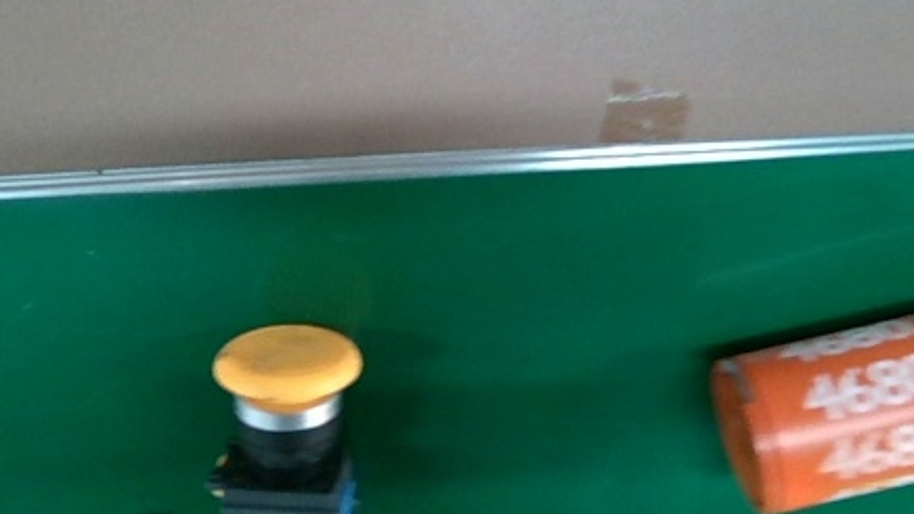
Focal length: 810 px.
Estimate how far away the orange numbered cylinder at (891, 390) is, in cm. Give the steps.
Actual span ≈ 4.5 cm
Opposite edges: (876, 321), (911, 481)
Span in pixels = sqrt((911 - 876)^2 + (481 - 321)^2) = 164 px
Depth = focal length * actual span / span in pixels = 810 * 4.5 / 164 = 22.2 cm
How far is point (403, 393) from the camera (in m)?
0.243
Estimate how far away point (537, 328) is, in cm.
23.8
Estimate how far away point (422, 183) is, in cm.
22.6
